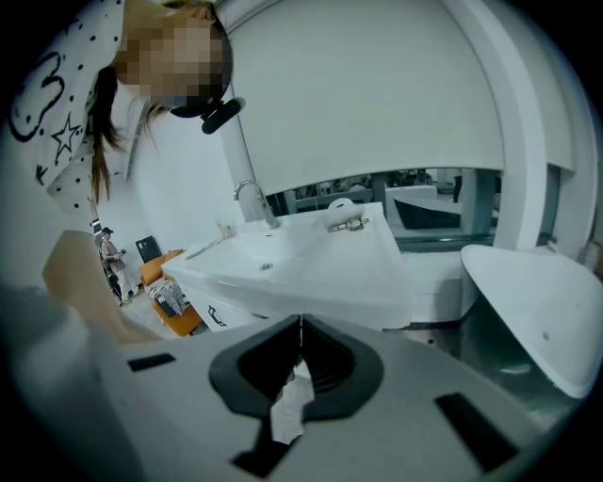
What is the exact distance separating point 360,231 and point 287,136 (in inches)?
26.72

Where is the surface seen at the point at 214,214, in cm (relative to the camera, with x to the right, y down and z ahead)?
(-67.6, -20.8, 96.7)

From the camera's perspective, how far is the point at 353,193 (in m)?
1.233

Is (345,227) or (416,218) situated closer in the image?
(345,227)

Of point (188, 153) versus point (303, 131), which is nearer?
point (303, 131)

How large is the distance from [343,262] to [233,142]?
0.976 m

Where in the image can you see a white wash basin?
(311, 268)

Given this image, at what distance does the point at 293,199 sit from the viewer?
57.50 inches

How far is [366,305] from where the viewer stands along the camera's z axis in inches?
6.55

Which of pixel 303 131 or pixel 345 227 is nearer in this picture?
pixel 345 227

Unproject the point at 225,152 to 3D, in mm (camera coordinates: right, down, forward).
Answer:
(-469, -536, 715)

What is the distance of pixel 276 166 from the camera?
80.9cm

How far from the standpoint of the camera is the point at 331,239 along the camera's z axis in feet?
1.545

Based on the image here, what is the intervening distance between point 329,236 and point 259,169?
705 mm

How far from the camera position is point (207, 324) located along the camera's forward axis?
751 mm

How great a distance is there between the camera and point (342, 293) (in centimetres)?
19.4

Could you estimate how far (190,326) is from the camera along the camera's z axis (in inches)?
33.70

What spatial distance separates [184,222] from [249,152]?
1.082 m
